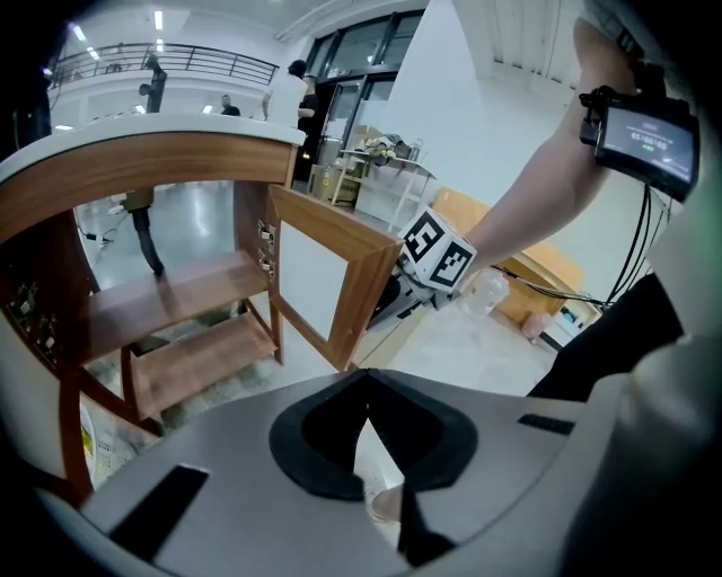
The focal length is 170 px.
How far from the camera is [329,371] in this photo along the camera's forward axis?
0.700m

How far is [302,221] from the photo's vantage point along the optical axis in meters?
0.250

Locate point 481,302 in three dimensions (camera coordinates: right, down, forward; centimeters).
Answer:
(107.6, 14.5, 137.3)

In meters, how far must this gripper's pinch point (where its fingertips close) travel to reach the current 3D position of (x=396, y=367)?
0.801

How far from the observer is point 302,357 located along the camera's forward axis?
27.94 inches

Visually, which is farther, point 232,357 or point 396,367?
point 396,367

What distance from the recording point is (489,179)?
1.522 meters

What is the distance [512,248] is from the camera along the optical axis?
20.8cm

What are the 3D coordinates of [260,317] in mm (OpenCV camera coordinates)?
(-407, 121, 612)

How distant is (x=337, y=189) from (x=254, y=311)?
2009 mm

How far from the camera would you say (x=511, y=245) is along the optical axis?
205 millimetres

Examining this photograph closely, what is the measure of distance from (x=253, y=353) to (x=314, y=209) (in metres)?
0.563

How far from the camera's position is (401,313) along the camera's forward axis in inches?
9.59

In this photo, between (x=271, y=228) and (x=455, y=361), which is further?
(x=455, y=361)

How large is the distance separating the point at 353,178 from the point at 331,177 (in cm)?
33.9

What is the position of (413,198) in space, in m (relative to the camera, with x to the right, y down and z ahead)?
(0.574, -1.002, 1.776)

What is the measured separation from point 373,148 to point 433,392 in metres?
2.178

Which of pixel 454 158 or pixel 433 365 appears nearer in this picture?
pixel 433 365

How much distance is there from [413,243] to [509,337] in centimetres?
184.7

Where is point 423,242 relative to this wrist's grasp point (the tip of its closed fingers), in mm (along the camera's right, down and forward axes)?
(64, -106, 84)

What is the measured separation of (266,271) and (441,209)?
2.180 meters

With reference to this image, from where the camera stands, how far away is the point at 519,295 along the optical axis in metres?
1.537

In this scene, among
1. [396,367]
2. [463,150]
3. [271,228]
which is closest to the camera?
[271,228]

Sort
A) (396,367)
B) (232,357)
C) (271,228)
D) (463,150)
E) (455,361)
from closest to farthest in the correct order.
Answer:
(271,228) → (232,357) → (396,367) → (455,361) → (463,150)

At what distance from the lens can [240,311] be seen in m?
0.769

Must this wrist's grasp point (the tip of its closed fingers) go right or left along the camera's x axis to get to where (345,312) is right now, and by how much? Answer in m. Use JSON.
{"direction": "left", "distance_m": 0.033}

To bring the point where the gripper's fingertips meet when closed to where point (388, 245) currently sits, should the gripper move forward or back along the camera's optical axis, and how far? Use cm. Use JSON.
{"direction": "forward", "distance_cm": 6.6}
